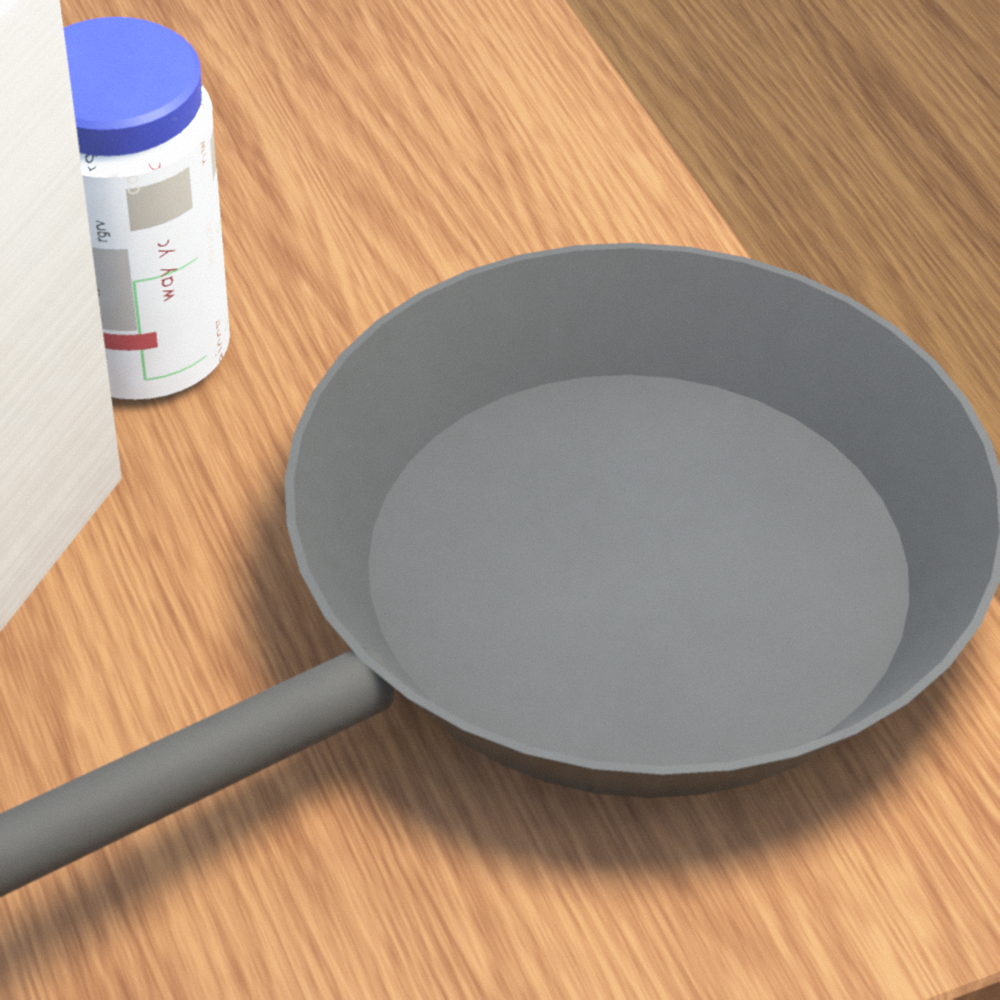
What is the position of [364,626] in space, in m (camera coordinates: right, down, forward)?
(-0.044, 0.042, 0.841)

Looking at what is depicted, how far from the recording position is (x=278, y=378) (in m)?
0.947

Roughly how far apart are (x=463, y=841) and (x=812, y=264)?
1377mm

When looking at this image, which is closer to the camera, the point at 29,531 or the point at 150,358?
the point at 29,531

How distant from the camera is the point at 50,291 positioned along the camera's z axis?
0.814 metres

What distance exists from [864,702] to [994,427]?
1194mm

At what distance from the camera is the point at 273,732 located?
0.774 m

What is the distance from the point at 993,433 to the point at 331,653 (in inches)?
48.12

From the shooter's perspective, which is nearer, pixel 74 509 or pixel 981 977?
pixel 981 977

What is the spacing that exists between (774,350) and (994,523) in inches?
4.85

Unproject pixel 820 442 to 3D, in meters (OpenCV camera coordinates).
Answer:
(0.116, -0.021, 0.924)

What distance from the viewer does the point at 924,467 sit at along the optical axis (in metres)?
0.890

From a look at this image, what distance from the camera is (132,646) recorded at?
85.9 centimetres

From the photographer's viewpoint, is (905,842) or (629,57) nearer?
(905,842)

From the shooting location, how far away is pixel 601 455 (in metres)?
0.917

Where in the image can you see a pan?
(604,537)

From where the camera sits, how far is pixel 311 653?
2.816 ft

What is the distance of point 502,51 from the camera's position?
3.551ft
